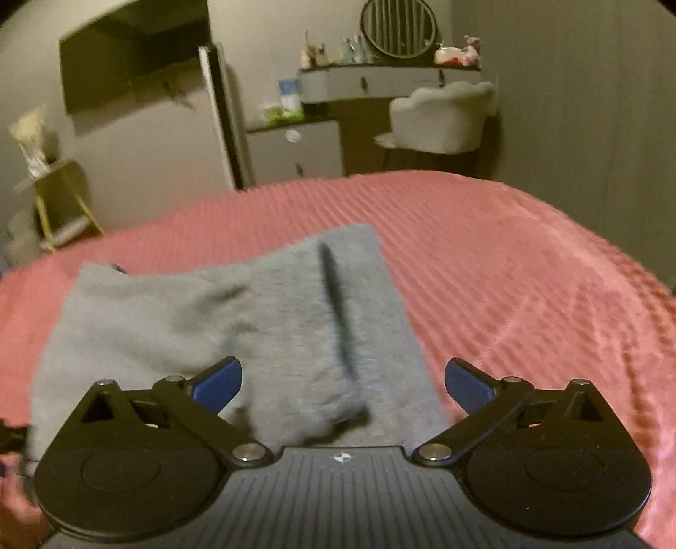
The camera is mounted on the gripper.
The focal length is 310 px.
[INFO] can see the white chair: yes
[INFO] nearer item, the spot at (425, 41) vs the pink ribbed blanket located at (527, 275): the pink ribbed blanket located at (527, 275)
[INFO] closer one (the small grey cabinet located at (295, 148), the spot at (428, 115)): the spot at (428, 115)
